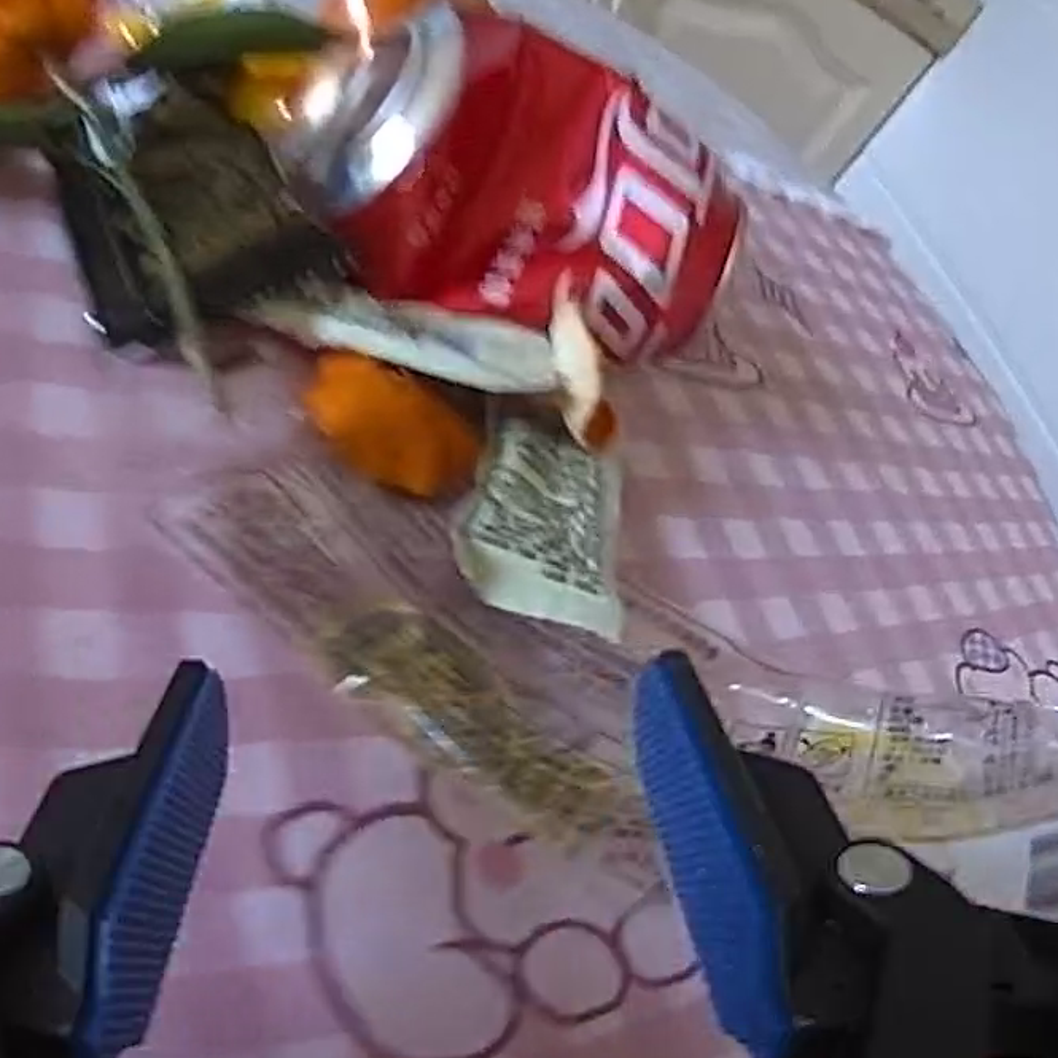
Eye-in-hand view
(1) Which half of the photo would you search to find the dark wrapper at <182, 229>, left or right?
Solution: Left.
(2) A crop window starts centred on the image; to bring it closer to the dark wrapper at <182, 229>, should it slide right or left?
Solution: Left.
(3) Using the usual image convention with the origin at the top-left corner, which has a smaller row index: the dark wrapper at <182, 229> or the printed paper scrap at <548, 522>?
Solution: The dark wrapper.
